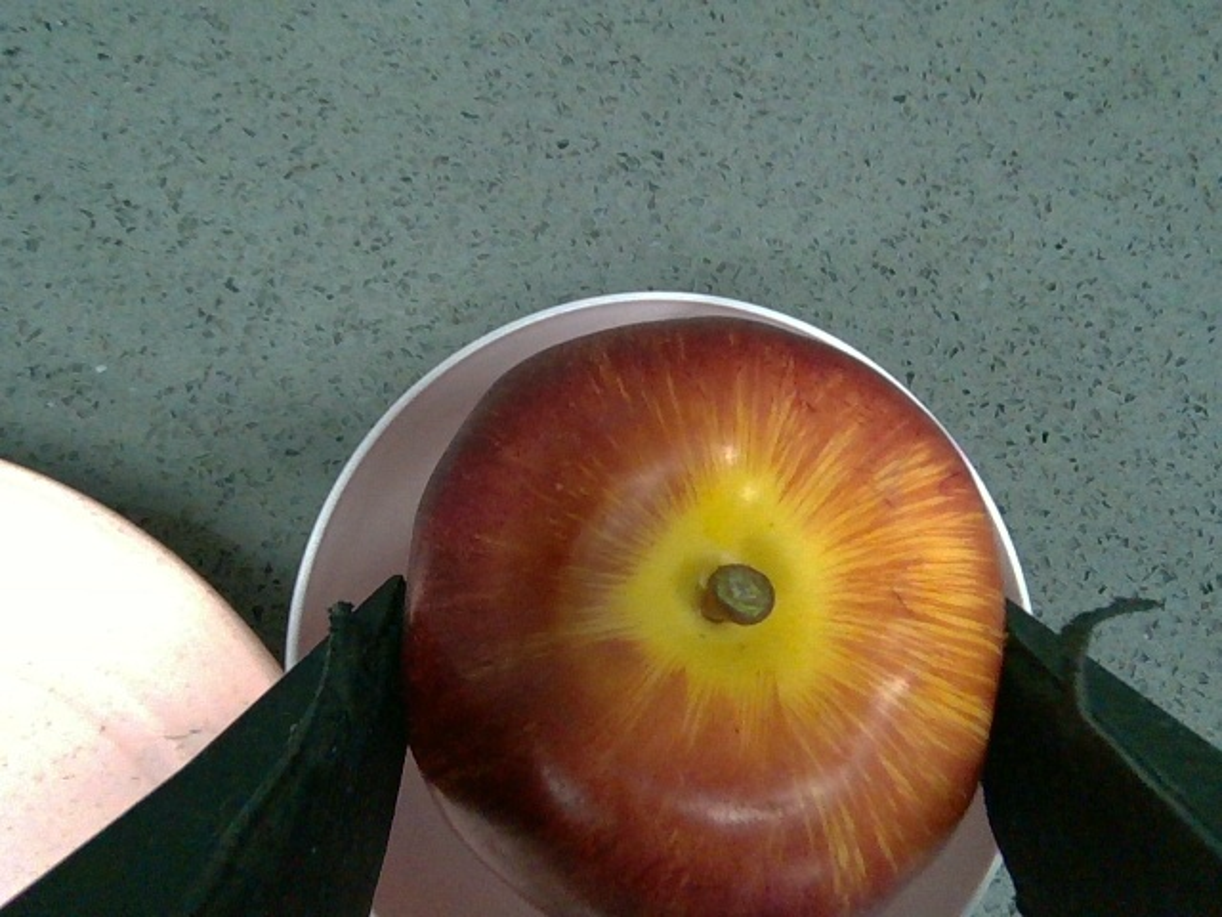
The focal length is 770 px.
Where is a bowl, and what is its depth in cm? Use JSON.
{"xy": [358, 545], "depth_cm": 12.3}
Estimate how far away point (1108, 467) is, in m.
0.183
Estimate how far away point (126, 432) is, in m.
0.165
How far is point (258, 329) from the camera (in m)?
0.174
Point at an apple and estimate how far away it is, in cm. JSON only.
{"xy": [701, 648], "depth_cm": 7.6}
